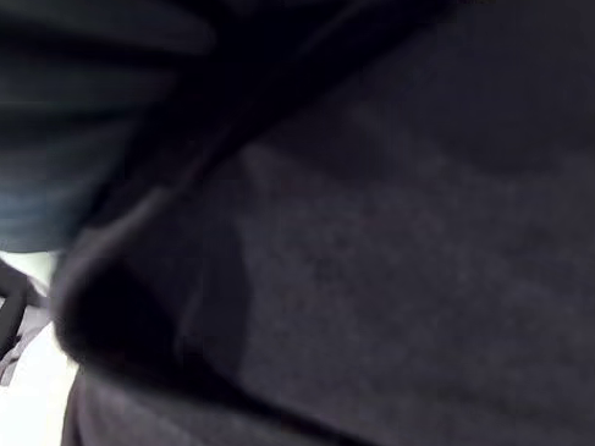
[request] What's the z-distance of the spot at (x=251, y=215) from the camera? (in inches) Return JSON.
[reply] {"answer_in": 3.2}
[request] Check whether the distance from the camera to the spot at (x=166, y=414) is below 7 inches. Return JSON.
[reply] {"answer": true}
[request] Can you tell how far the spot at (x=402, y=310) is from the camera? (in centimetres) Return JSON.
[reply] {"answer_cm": 7.3}
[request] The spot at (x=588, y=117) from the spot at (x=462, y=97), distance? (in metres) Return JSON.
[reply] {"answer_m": 0.023}
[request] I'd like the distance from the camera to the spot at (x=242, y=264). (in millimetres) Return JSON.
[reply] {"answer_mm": 78}
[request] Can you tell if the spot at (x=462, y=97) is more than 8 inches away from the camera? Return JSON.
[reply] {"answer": false}
